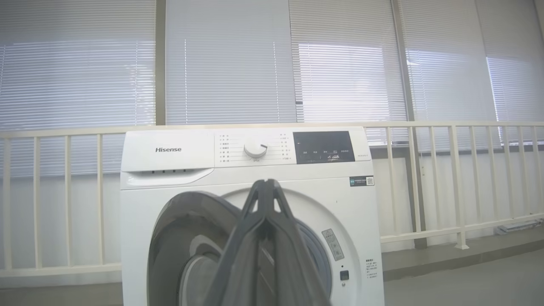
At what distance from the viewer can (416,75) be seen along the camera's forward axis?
147.2 centimetres

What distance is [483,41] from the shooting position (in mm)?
1566

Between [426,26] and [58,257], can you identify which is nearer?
[58,257]

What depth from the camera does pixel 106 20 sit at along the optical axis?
1198 millimetres

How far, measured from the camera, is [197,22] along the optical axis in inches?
50.90

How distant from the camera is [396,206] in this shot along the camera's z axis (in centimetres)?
139.6

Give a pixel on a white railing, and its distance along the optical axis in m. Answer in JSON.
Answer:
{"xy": [425, 178], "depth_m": 1.355}

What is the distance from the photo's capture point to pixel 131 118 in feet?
3.868

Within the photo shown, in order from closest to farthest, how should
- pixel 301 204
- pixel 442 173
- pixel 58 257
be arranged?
pixel 301 204
pixel 58 257
pixel 442 173

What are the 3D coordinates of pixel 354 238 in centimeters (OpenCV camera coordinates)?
(19.2, 20.9, 48.0)

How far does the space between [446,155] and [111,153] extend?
2045 mm

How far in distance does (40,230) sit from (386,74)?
2290 millimetres

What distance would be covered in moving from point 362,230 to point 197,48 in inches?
51.53

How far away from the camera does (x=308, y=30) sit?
1.385 m

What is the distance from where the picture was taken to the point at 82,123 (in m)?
1.134

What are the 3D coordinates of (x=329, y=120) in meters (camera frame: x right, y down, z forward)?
(0.380, -0.179, 1.356)

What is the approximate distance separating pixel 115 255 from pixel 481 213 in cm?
224.4

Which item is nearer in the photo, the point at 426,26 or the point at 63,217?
the point at 63,217
